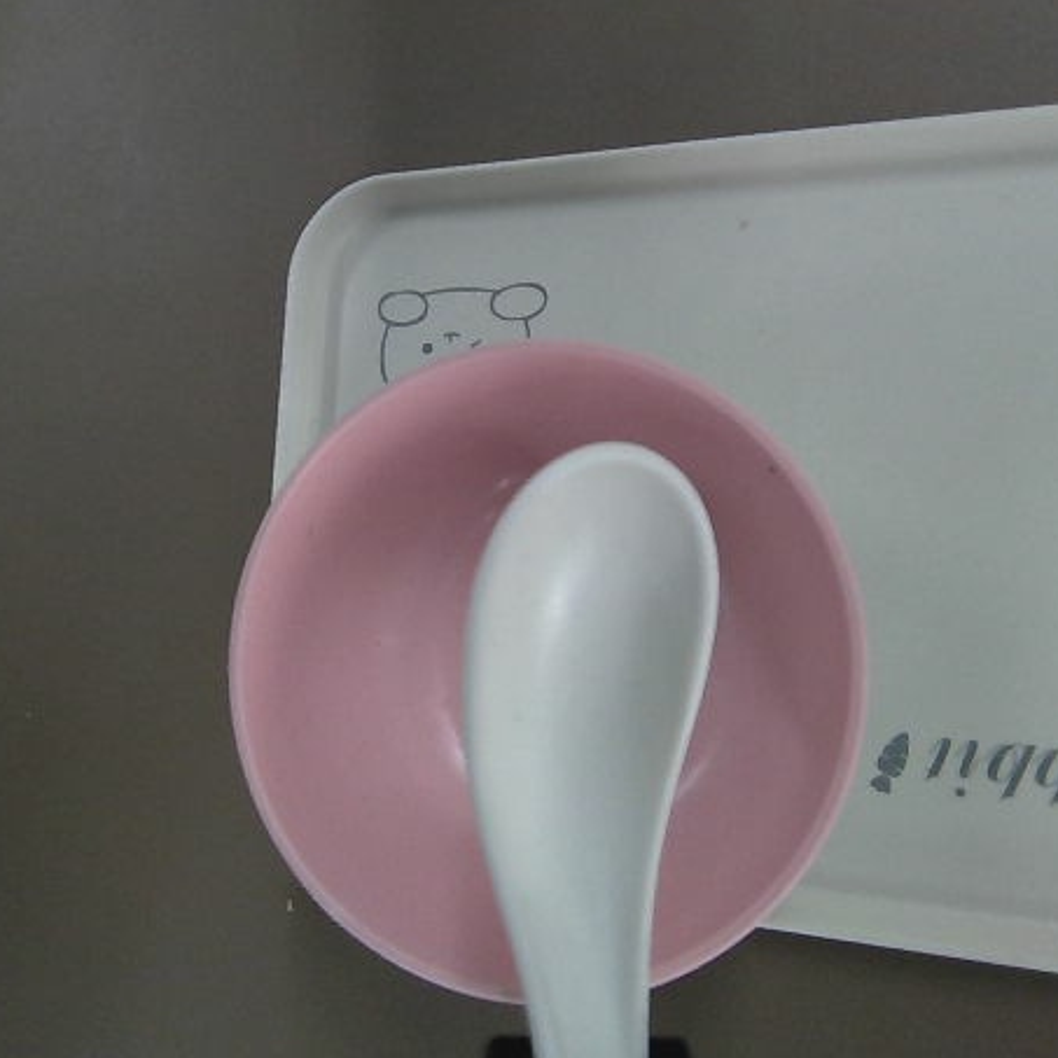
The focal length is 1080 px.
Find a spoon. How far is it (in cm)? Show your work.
Location: (594, 592)
Opposite edges: (469, 747), (678, 770)
Span in pixels = √((678 - 469)² + (770 - 747)²) = 210 px
Actual span ≈ 3.7 cm
Distance = focal length × actual span / span in pixels = 1080 × 3.7 / 210 = 19.0 cm
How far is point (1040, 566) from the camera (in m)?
0.284
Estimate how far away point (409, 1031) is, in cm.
33.6
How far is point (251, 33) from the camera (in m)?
0.398
